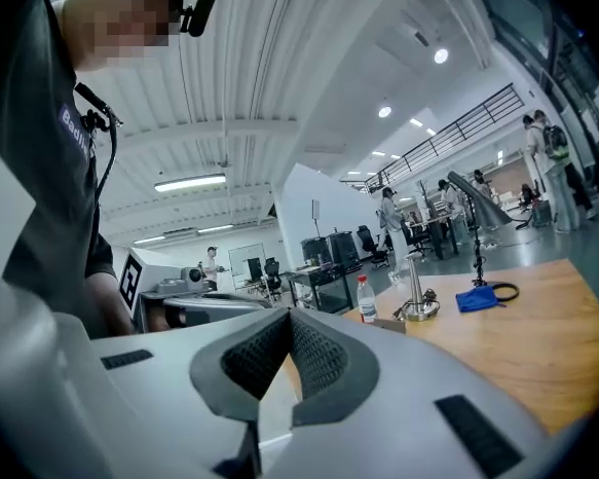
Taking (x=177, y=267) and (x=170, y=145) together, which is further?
(x=170, y=145)

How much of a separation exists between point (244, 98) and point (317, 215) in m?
2.500

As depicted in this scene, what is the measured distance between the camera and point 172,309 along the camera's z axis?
12.2 centimetres

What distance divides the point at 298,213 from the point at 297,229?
402 mm

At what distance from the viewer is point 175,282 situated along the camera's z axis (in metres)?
0.148

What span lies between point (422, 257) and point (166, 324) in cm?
382.2

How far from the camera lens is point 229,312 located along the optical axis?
122mm

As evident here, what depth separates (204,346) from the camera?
0.174 ft

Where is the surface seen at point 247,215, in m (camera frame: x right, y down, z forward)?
(-1.668, -0.769, 4.742)

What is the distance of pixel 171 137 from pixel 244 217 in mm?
3488

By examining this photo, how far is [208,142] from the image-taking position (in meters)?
1.816

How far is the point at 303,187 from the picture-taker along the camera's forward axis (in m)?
3.807

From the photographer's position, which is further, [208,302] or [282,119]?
[282,119]

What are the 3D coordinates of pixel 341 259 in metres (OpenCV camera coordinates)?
(1.023, 0.488, 3.688)

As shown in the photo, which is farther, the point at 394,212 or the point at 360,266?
the point at 360,266

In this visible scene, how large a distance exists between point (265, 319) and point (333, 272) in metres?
1.867

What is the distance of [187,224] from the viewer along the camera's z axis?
13.672 feet

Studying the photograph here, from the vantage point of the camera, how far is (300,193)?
3.763 metres

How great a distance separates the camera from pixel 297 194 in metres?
3.728

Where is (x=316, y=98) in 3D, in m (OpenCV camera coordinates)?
(0.208, -1.574, 1.362)

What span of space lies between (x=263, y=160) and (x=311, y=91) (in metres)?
1.581

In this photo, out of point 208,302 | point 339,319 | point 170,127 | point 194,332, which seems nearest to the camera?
point 194,332

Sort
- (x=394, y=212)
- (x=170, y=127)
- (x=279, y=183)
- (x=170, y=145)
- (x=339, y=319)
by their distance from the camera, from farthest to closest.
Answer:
(x=279, y=183)
(x=394, y=212)
(x=170, y=145)
(x=170, y=127)
(x=339, y=319)
